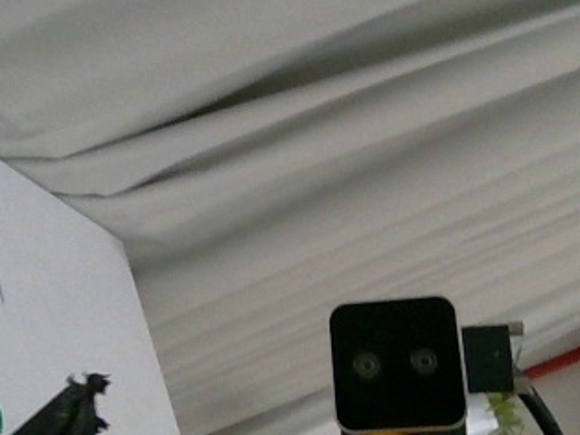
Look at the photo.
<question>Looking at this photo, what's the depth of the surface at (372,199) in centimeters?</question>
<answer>111.6</answer>
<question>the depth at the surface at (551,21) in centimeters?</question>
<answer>80.2</answer>
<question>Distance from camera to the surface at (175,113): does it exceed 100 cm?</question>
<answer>nope</answer>
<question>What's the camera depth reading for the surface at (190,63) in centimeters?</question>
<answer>70.6</answer>
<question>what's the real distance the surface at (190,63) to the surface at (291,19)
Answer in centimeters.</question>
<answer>10.5</answer>
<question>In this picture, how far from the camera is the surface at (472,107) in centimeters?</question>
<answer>94.5</answer>
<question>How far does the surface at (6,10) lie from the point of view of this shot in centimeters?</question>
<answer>56.8</answer>
